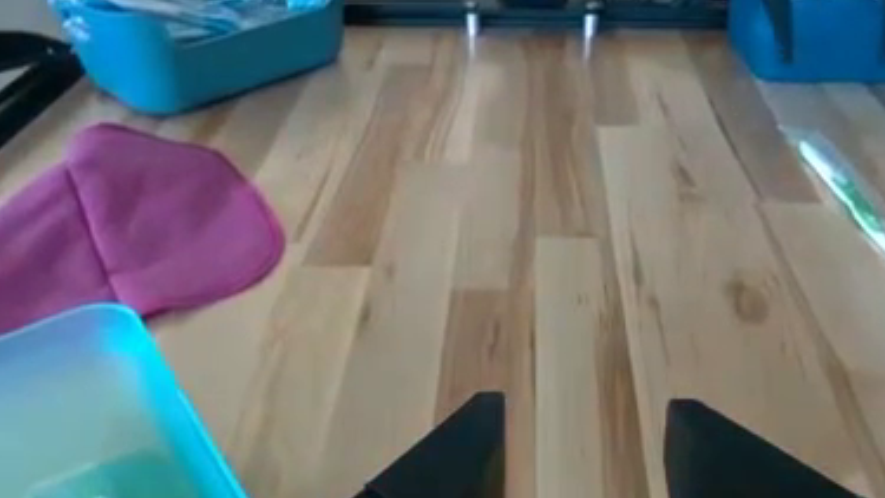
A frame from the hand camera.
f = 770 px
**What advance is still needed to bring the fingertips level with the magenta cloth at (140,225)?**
0.322 meters in the pointing direction.

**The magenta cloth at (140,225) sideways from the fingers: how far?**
I'd say 0.225 meters to the left.

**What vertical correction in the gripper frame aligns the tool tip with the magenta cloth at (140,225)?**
Shift 0.046 meters down.

